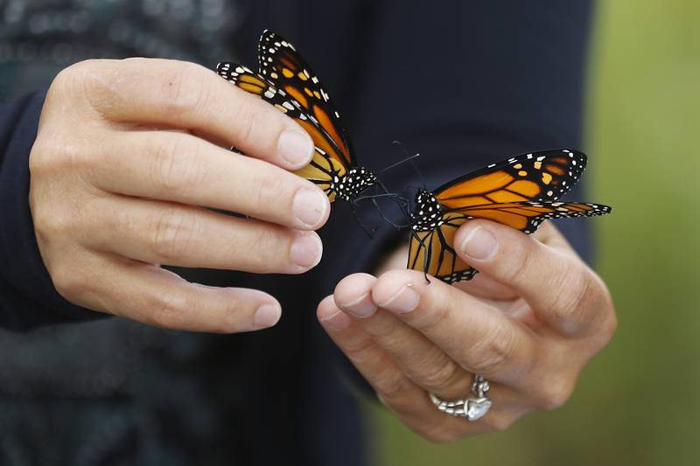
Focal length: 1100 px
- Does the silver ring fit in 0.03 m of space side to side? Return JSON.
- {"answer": true}
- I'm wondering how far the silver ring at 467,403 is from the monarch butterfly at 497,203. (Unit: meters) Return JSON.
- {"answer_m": 0.084}
